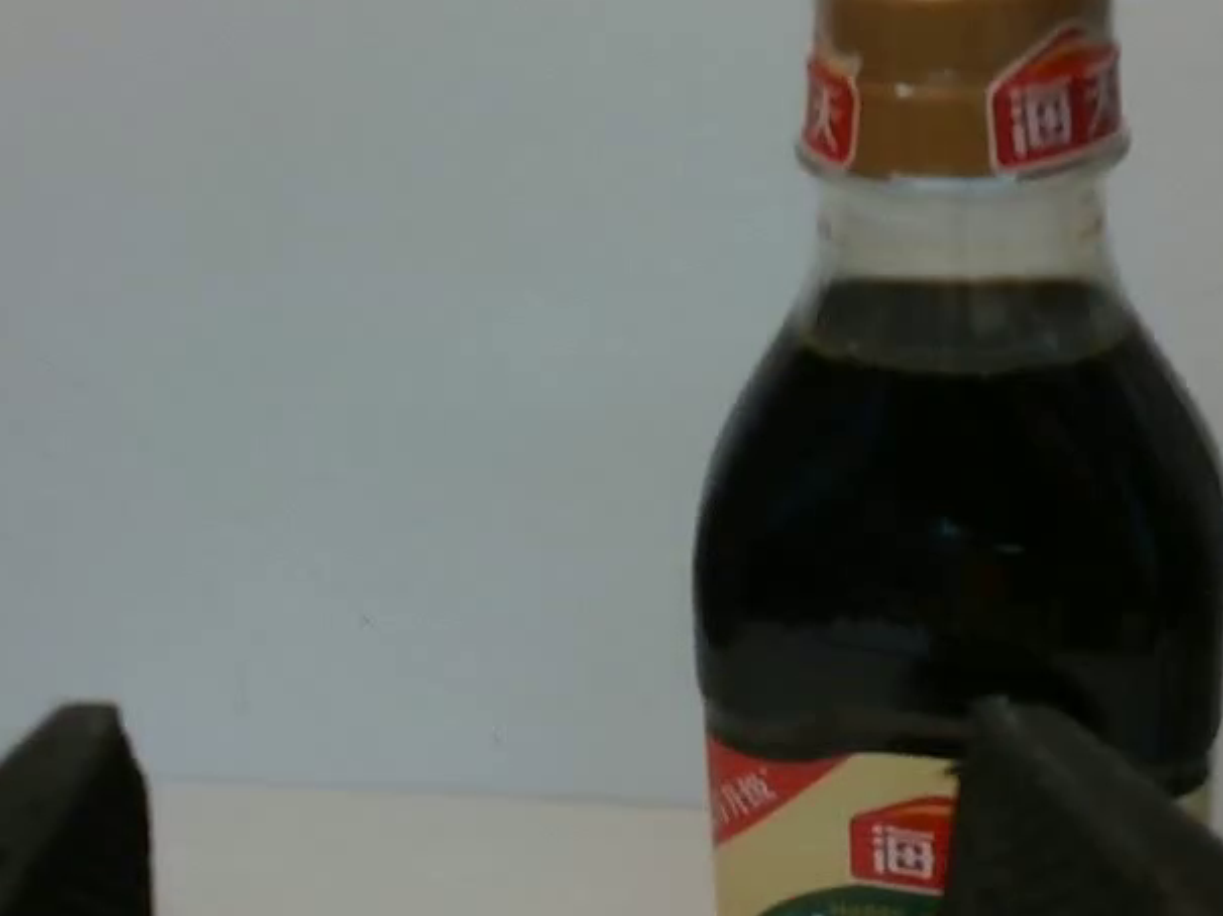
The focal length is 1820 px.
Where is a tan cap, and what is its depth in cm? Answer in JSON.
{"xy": [961, 69], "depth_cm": 19.1}
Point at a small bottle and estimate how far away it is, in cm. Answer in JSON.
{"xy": [961, 519], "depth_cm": 20.8}
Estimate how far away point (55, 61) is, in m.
0.409
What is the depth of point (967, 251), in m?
0.202
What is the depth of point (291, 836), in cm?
47.4
